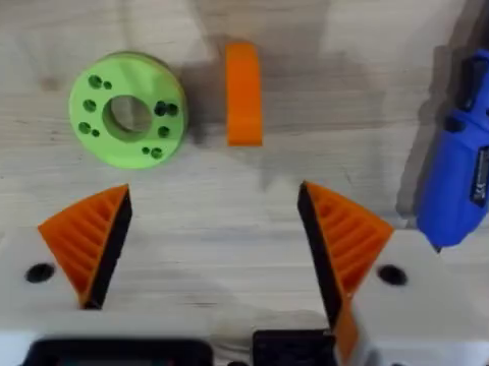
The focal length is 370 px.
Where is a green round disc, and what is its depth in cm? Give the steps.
Position in the image: (126, 74)
Opposite edges: (69, 110), (185, 110)
Span in pixels = 185 - 69 = 116 px
Physical span ≈ 8.6 cm
Distance = focal length * physical span / span in pixels = 370 * 8.6 / 116 = 27.4 cm
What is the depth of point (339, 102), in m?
0.282
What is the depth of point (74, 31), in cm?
26.4
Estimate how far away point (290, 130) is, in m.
0.296
